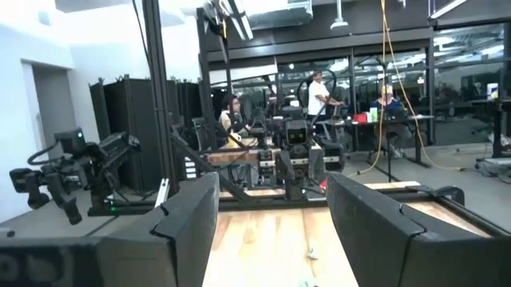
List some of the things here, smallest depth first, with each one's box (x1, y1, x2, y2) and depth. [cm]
wooden table: [203, 202, 488, 287], 51.7 cm
black desk: [469, 98, 511, 158], 325.2 cm
black folding screen: [90, 75, 201, 191], 366.7 cm
black laptop: [384, 108, 408, 121], 396.1 cm
black desk: [316, 116, 434, 168], 408.0 cm

